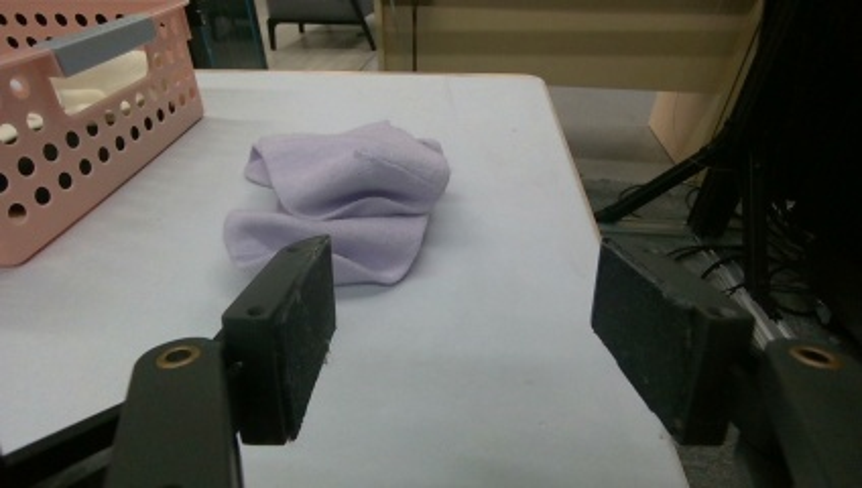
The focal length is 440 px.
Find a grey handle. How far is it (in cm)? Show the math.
Location: (106, 41)
Endpoints: (93, 28), (103, 61)
Span in pixels = sqrt((103 - 93)^2 + (61 - 28)^2) = 34 px
Real span ≈ 1.7 cm
Depth = focal length * real span / span in pixels = 440 * 1.7 / 34 = 22.0 cm
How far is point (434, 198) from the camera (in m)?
0.202
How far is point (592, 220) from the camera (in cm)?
22.7
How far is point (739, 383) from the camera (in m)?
0.065
